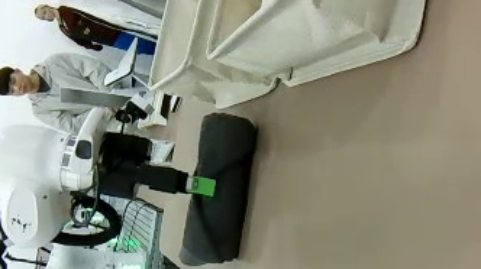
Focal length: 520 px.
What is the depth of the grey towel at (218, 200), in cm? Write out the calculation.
True size ≈ 21.0 cm
Edge pixels: (208, 263), (232, 115)
Apparent size = √((232 − 208)² + (263 − 115)²) = 150 px
Depth = focal length × true size / apparent size = 520 × 21.0 / 150 = 72.8 cm
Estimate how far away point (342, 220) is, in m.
0.51
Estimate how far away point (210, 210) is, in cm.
71.0
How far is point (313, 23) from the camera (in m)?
0.43
